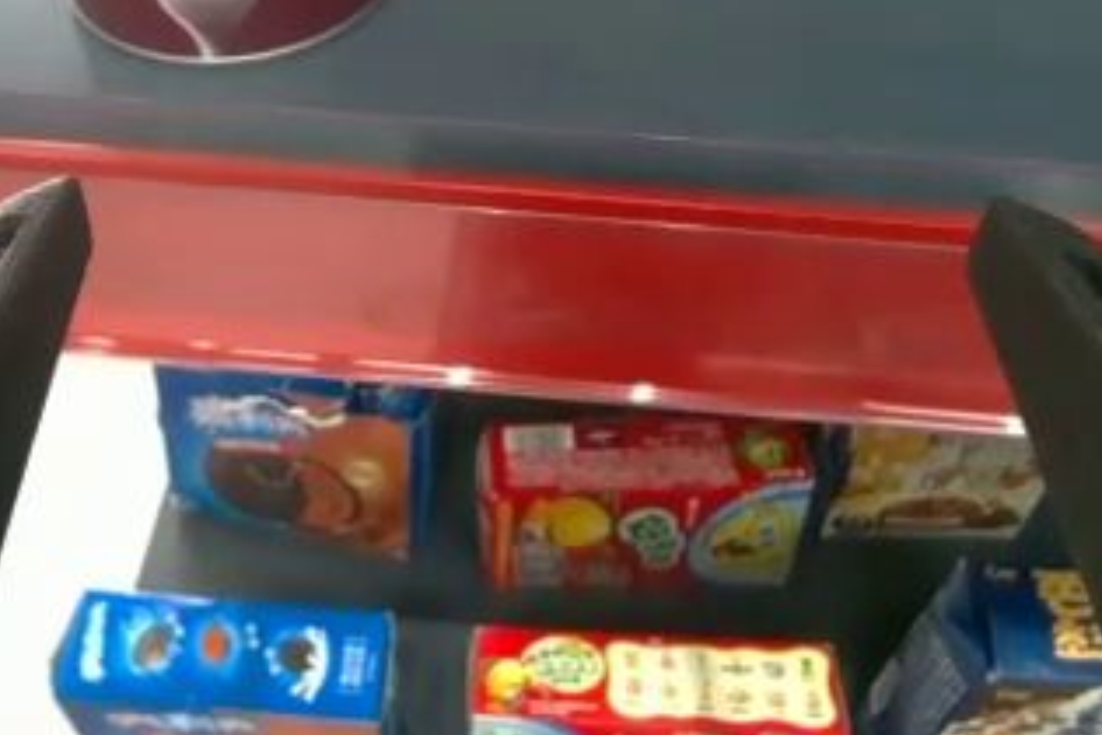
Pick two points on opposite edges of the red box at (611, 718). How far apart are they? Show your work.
Actual span ≈ 15.7 cm
Edge pixels: (472, 711), (849, 731)
Span in pixels = √((849 − 472)² + (731 − 711)²) = 378 px
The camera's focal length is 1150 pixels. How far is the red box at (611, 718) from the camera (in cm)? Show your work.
Distance from the camera = focal length × actual span ÷ span in pixels = 1150 × 15.7 ÷ 378 = 47.8 cm
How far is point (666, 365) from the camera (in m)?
0.22
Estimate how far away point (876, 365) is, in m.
0.21
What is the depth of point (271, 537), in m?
0.62
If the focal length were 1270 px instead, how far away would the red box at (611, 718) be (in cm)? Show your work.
Distance from the camera = focal length × actual span ÷ span in pixels = 1270 × 15.7 ÷ 378 = 52.7 cm
